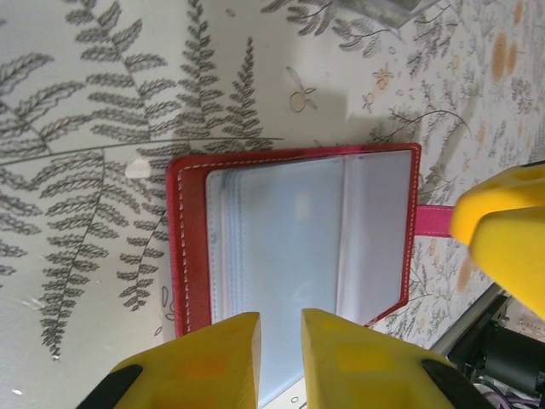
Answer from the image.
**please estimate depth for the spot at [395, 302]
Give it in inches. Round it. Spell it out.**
eight inches

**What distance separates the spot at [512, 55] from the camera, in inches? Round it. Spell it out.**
twelve inches

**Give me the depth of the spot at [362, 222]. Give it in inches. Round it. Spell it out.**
seven inches

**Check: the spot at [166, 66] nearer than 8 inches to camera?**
yes

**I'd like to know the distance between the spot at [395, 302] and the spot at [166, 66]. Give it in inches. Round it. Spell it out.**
seven inches

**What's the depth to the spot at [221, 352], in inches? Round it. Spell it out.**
three inches

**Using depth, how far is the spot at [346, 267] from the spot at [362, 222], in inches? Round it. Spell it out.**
one inch

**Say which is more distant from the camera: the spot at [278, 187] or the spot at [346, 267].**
the spot at [346, 267]

